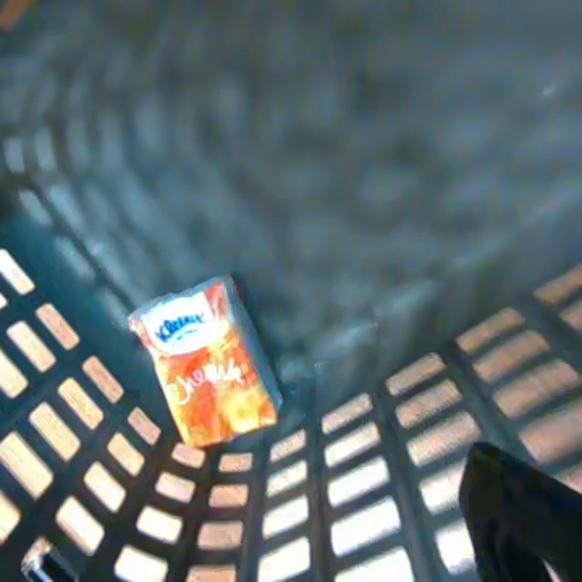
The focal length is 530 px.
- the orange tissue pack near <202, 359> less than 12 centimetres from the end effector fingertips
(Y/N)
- N
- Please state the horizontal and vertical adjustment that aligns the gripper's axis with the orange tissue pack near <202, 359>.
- left by 0.6 centimetres, down by 6.7 centimetres
